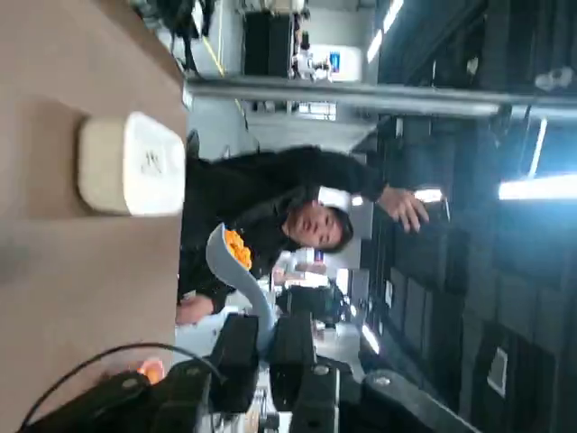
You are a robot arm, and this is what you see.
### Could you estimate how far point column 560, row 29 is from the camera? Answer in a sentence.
I'd estimate 3.50 metres.

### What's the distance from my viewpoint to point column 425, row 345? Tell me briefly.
Looks like 6.17 metres.

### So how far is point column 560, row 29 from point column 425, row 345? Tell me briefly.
Around 4.94 metres, point to point.

